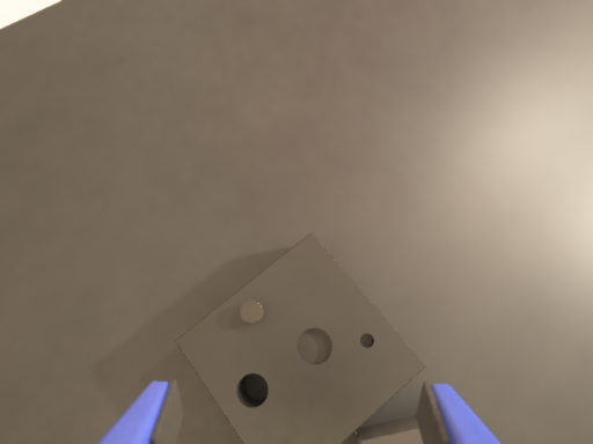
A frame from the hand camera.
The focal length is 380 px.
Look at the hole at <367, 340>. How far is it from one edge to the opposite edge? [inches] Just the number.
0.4

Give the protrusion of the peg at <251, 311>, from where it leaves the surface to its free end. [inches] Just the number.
0.4

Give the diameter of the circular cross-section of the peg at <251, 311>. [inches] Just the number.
0.7

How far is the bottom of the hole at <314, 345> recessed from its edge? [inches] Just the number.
0.2

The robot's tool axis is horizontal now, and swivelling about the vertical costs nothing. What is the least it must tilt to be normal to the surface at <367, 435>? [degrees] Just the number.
1

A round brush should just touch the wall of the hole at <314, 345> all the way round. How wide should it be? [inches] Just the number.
1.1

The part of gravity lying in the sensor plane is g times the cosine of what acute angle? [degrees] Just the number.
73

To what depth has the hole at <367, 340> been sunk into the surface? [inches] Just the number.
0.3

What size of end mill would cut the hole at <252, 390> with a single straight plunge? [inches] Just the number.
1.0

